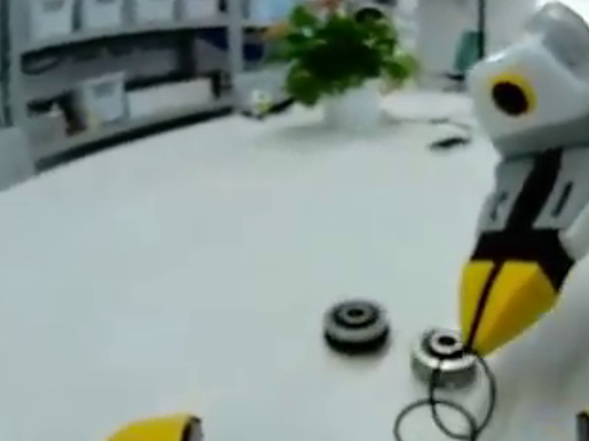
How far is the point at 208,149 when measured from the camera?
0.907 m

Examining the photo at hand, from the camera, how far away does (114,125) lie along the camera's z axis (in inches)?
85.89

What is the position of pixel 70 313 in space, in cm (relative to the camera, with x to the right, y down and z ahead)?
(-20.8, 8.0, 31.9)

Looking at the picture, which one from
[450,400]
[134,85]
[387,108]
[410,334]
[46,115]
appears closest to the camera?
[450,400]

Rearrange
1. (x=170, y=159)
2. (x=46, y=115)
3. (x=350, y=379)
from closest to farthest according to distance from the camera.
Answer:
(x=350, y=379)
(x=170, y=159)
(x=46, y=115)

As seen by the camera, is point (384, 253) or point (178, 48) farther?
point (178, 48)

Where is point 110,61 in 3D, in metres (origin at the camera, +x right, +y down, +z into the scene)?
(-1.336, -1.088, 2.451)

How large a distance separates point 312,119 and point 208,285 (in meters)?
0.927

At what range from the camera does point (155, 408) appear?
0.710 feet

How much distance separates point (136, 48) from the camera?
2.562 meters

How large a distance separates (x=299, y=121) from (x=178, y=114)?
5.256ft

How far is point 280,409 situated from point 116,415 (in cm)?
10.5

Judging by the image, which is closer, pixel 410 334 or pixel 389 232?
pixel 410 334

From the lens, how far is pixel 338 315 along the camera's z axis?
10.03 inches

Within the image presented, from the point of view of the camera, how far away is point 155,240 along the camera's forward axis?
0.450 meters

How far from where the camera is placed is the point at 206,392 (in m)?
0.227

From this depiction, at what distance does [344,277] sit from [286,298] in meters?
0.055

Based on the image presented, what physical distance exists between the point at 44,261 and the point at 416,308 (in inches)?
16.89

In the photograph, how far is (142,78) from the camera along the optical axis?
268.4cm

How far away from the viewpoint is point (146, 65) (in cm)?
267.2

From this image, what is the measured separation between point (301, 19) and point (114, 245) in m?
0.718

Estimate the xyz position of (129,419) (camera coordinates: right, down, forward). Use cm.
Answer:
(-10.6, 11.6, 20.8)

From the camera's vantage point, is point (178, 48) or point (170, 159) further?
point (178, 48)
